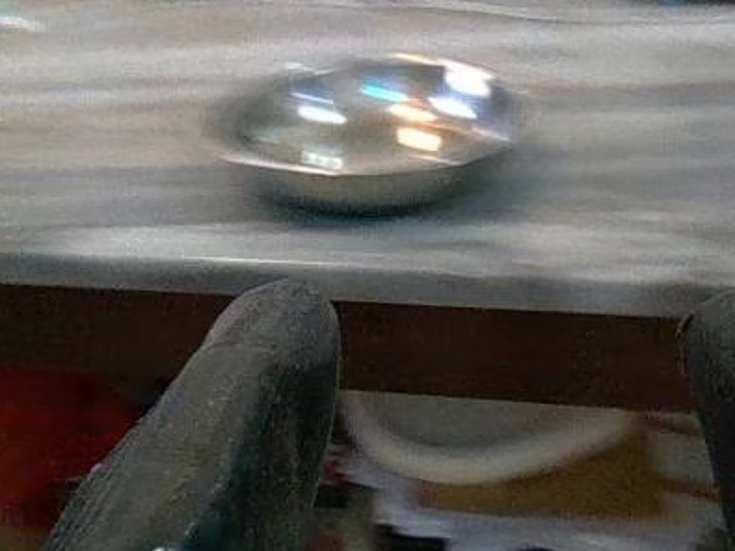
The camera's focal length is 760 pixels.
Length of the straight line joining the point at (58, 239) and the point at (423, 283)?
[1] 14.6 cm
[2] 8.1 cm
Answer:
1
i need the depth for the point at (423, 283)
[1] 26.7 cm
[2] 11.9 cm
[3] 17.8 cm
Answer:
1
Distance to the point at (499, 41) exceeds distance to the point at (47, 157) by how much?
[1] 11.7 cm
[2] 7.3 cm
Answer:
1
The point at (99, 157) — depth?
[1] 37.3 cm
[2] 19.5 cm
Answer:
1
Tell me the distance from the camera to the point at (244, 194).
[1] 15.9 cm
[2] 32.5 cm
Answer:
2
The point at (58, 239) closer than the point at (190, 412)?
[1] No
[2] Yes
Answer:
1
Distance, the point at (47, 157) to the point at (99, 157)?
[1] 2.5 cm
[2] 5.5 cm
[3] 0.5 cm
[4] 1.2 cm
Answer:
1
Please compute the straight-line distance between the point at (244, 194) and the point at (499, 41).
[1] 24.9 cm
[2] 14.6 cm
Answer:
1
